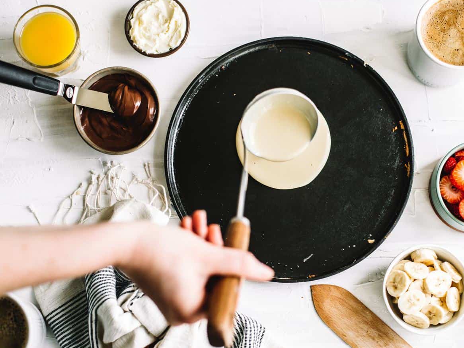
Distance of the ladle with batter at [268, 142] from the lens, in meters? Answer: Somewhere near 0.80 meters.
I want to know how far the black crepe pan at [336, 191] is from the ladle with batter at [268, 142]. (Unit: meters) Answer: 0.10 meters
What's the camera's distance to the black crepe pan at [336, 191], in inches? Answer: Depth: 32 inches.
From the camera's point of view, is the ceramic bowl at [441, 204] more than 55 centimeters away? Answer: Yes.
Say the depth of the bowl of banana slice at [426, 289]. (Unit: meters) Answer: Maybe 0.79 meters.
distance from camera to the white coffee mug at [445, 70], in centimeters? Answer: Close to 78 centimeters.
